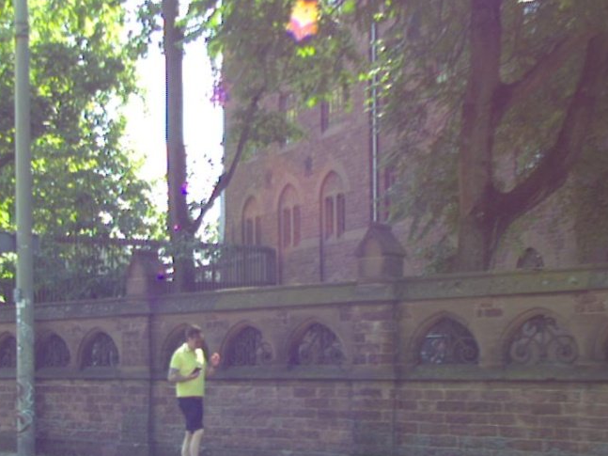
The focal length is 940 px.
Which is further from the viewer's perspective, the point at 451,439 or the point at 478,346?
the point at 478,346

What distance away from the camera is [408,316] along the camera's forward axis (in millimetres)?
10666

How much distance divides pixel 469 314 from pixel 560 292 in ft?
3.08

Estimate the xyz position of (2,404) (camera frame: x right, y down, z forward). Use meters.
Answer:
(-4.63, 2.61, 13.80)

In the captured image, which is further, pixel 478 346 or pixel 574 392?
pixel 478 346

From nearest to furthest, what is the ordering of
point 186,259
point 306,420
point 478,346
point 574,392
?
point 574,392, point 306,420, point 478,346, point 186,259

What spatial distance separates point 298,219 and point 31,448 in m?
25.3

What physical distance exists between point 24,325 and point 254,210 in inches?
1088

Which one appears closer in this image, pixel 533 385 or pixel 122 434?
pixel 533 385

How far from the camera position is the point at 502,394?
10078mm

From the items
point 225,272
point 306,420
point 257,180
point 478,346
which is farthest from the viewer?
point 257,180

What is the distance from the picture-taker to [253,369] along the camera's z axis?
11.6 metres

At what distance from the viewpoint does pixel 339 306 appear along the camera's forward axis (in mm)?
11067

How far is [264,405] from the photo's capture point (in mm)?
11442

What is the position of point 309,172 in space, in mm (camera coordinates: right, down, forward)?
(88, -2052, 37665)

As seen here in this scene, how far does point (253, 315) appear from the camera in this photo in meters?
11.7

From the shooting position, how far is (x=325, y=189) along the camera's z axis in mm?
36741

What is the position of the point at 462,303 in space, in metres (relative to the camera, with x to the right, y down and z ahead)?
(1.64, 0.79, 10.41)

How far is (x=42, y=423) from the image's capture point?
13.3 m

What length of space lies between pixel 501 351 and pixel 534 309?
51 centimetres

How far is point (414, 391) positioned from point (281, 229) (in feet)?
93.9

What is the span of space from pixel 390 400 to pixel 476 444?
3.36 feet

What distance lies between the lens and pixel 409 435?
10499 millimetres
